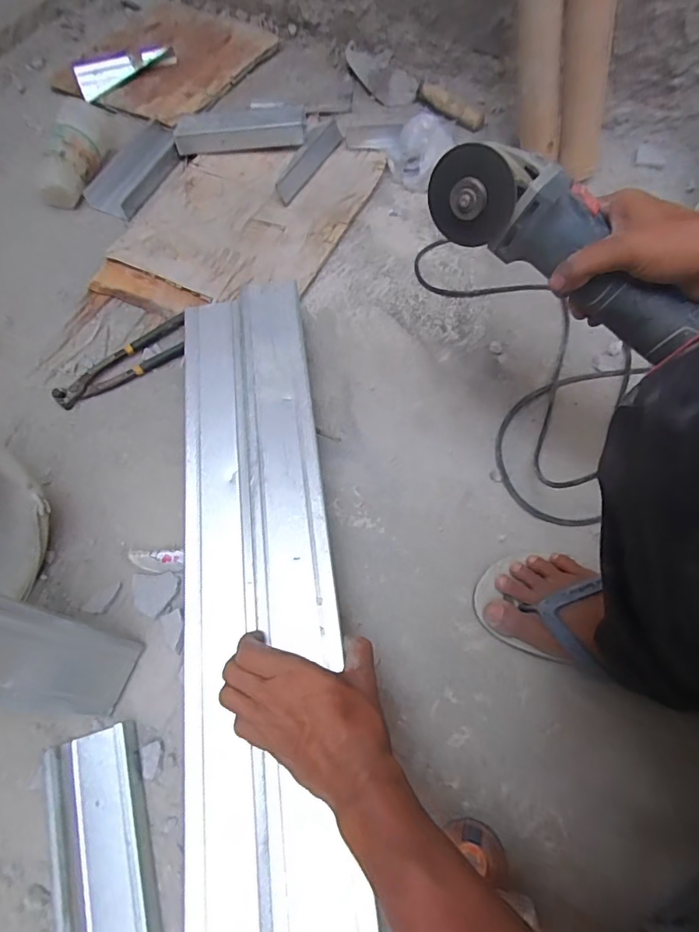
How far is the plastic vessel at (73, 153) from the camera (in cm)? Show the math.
Opposite edges: (91, 105), (58, 209)
Real size ~ 18.0 cm
Apparent size = sqrt((91 - 58)**2 + (209 - 105)**2) = 109 px
Focal length ~ 490 px
Depth = focal length * real size / apparent size = 490 * 18.0 / 109 = 80.9 cm
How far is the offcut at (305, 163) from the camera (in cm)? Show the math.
Opposite edges: (337, 124), (276, 195)
Real size ~ 15.5 cm
Apparent size = sqrt((337 - 276)**2 + (195 - 124)**2) = 94 px
Depth = focal length * real size / apparent size = 490 * 15.5 / 94 = 80.8 cm
